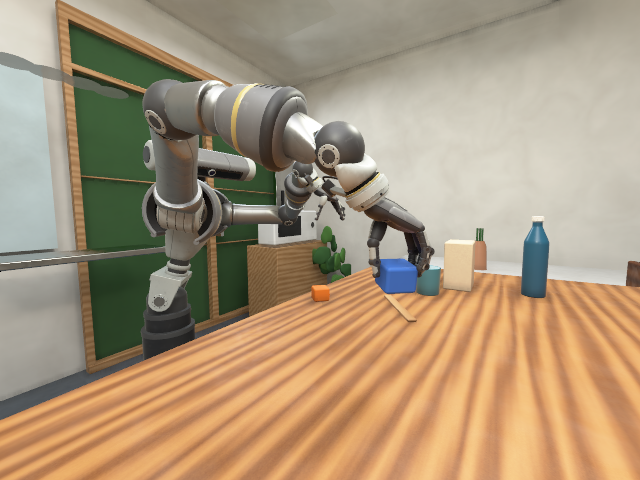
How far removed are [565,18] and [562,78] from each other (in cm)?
49.3

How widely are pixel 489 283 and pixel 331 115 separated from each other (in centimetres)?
318.9

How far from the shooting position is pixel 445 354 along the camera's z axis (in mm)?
534

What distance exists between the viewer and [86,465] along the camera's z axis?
300 mm

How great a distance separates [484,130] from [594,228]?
128.2 centimetres

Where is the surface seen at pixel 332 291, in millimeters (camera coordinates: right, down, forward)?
(44, 181, 977)

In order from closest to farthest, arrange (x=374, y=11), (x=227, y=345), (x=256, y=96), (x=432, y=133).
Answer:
(x=256, y=96) < (x=227, y=345) < (x=374, y=11) < (x=432, y=133)

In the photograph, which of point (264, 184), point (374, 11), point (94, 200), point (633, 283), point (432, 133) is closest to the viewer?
point (633, 283)

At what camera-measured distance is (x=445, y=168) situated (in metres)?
2.972

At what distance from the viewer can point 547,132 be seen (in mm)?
2501

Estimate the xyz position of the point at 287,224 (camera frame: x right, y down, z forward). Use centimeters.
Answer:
(-14.6, -6.9, 124.3)

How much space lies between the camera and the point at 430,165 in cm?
305.0

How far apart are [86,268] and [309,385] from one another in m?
2.313

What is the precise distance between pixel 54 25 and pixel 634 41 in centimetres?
429.5

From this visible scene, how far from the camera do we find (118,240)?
2.238 metres

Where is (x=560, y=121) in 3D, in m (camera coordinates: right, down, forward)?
(2.123, -1.046, 2.448)

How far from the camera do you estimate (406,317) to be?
706mm

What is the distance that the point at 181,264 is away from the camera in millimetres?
916

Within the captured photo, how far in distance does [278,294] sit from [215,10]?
266.2cm

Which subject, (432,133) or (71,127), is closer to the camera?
(71,127)

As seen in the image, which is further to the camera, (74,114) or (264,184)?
(264,184)

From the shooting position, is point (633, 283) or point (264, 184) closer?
point (633, 283)

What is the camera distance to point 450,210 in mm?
2978
